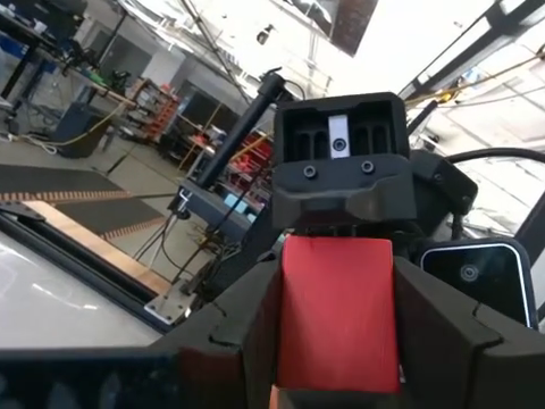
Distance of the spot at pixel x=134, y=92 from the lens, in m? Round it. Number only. 4.67
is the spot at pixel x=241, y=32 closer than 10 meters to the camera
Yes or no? yes
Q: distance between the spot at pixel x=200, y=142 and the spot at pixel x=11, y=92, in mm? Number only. 2018
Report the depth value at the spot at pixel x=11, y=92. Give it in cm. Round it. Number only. 377
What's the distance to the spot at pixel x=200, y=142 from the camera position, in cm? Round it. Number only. 499
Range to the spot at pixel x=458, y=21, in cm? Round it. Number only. 265
